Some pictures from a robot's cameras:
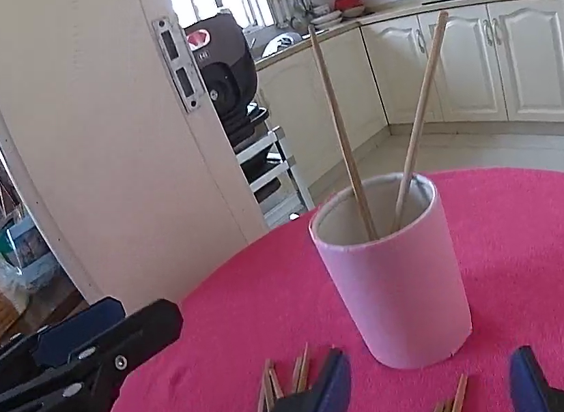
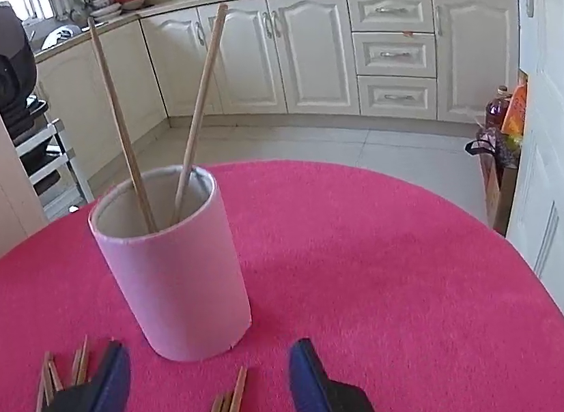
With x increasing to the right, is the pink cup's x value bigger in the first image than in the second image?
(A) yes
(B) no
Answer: A
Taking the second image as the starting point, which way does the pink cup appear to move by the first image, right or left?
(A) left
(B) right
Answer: B
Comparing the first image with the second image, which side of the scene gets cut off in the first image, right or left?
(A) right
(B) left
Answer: A
